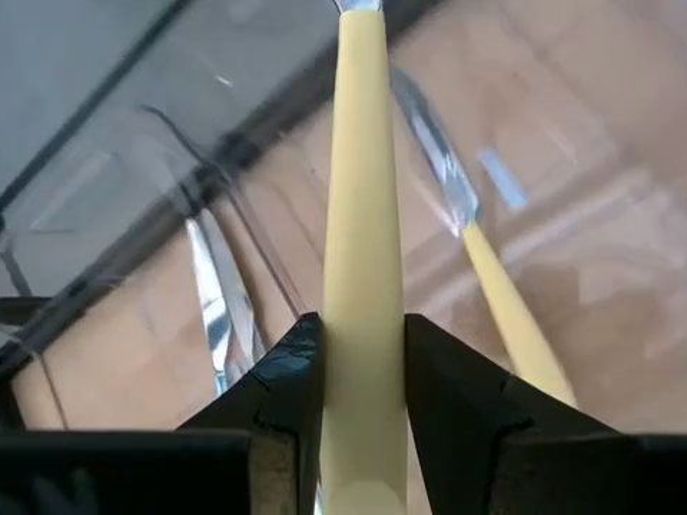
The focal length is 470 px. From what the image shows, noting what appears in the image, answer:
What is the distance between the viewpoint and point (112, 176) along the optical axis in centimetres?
35.5

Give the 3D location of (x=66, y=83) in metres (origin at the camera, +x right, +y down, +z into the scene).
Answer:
(-1.025, -0.643, 1.653)

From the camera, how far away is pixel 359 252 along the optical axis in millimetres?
98

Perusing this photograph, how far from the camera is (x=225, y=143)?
30.2cm

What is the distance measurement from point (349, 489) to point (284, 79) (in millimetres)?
256

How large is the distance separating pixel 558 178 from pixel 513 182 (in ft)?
0.072

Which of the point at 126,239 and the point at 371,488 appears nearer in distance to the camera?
the point at 371,488

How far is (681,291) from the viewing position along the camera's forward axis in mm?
220

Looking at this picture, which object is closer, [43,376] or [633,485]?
[633,485]

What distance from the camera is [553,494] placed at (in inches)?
1.94

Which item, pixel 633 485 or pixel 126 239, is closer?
pixel 633 485

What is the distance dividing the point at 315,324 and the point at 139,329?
0.961ft

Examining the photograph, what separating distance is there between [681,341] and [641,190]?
0.072 meters

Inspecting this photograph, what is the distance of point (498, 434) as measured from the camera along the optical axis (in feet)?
0.199

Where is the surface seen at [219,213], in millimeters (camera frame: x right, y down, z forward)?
(-87, -31, 322)

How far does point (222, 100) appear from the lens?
314mm

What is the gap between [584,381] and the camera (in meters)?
0.233

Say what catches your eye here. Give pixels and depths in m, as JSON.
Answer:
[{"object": "pale yellow-handled utensil", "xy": [361, 258], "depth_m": 0.098}]
